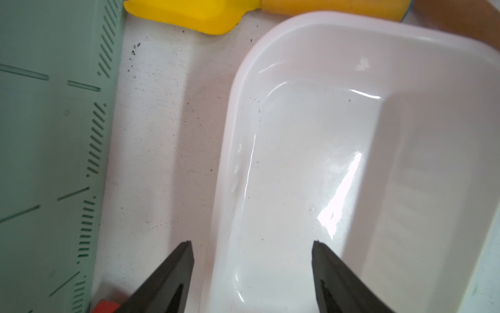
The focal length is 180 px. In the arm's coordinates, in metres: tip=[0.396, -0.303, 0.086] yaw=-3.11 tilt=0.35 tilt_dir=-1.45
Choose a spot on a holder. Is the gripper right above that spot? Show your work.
Holder: pixel (48, 152)
Where the gripper would land: (253, 199)
Error right in the picture ~ -0.137 m
Error up in the picture ~ 0.049 m
Picture right, in the arm's axes = (cos(yaw), sin(yaw)) = (cos(-3.11), sin(-3.11)) = (-1.000, -0.032)
Picture up, in the arm's axes = (-sin(yaw), cos(yaw)) = (0.032, -1.000)
Move = error right * picture right + error up * picture up = -0.137 * (-1.000, -0.032) + 0.049 * (0.032, -1.000) = (0.139, -0.045) m
New position = tip + move = (0.396, -0.303) + (0.139, -0.045) = (0.535, -0.348) m
Length of the move = sqrt(0.139**2 + (-0.045)**2) = 0.146 m
Lined up (within 0.02 m)? 0.146 >= 0.02, so no
